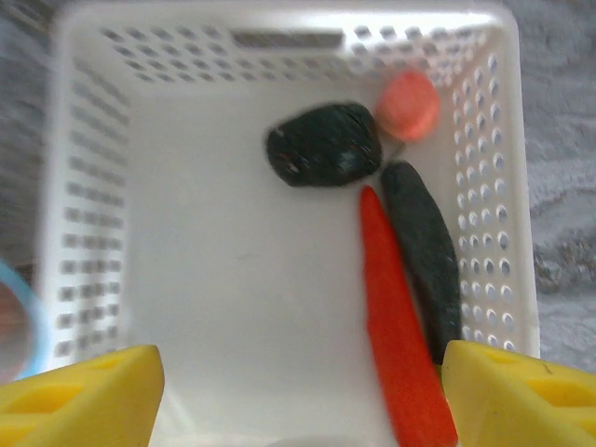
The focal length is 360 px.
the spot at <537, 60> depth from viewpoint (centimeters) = 28.1
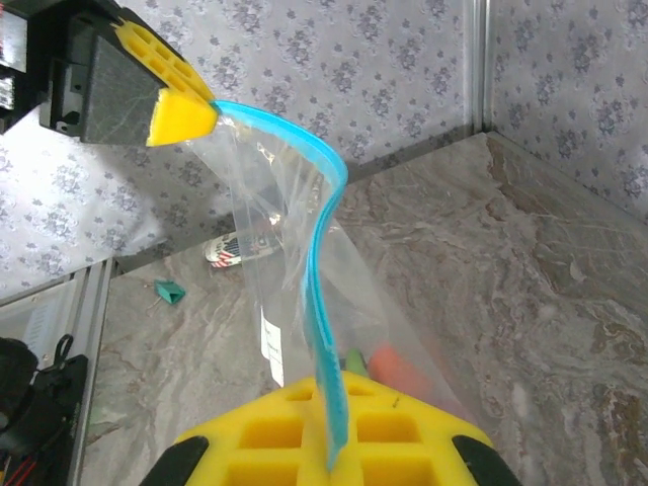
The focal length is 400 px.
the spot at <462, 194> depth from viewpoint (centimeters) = 60.5
